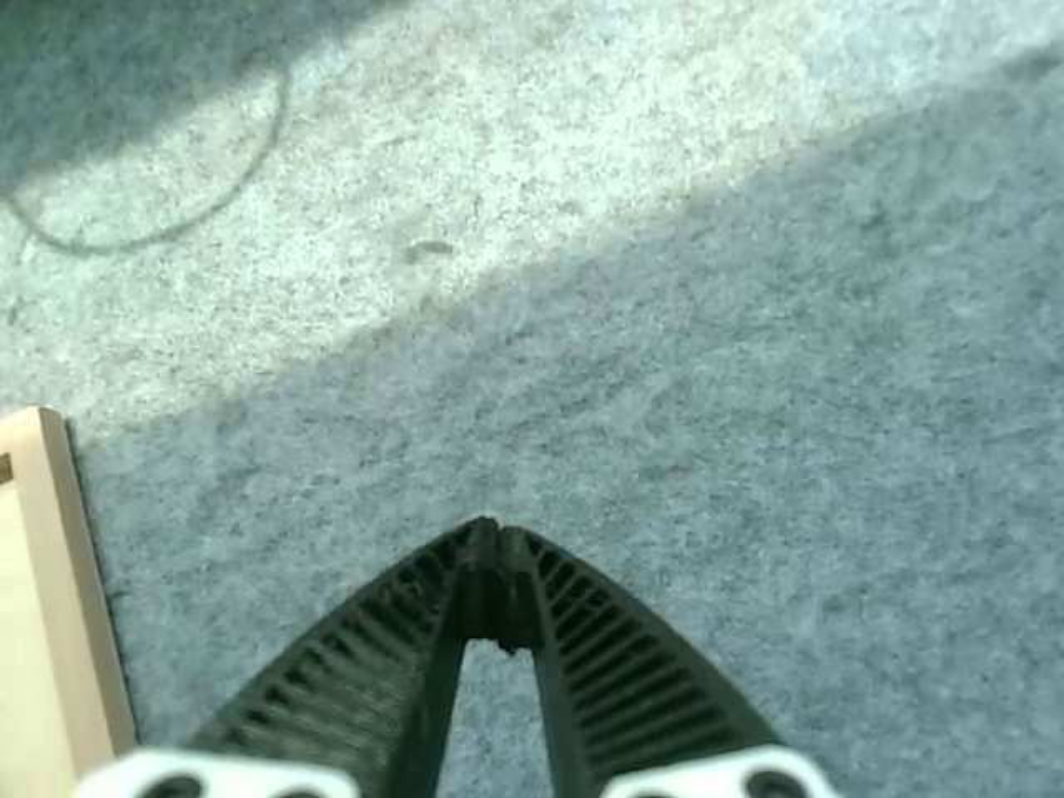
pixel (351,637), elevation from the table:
69 mm
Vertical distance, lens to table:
167 mm
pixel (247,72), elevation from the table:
0 mm
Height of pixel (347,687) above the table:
76 mm
